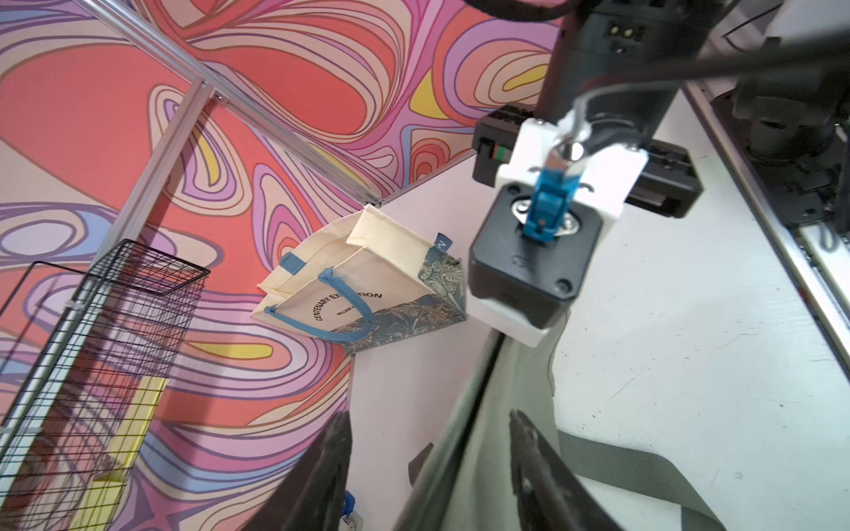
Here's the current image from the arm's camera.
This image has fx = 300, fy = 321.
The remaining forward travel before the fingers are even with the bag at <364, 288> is 35.0 centimetres.
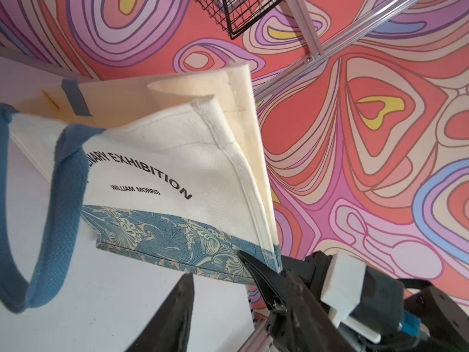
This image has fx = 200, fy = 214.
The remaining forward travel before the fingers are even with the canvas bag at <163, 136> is 6.4 centimetres.
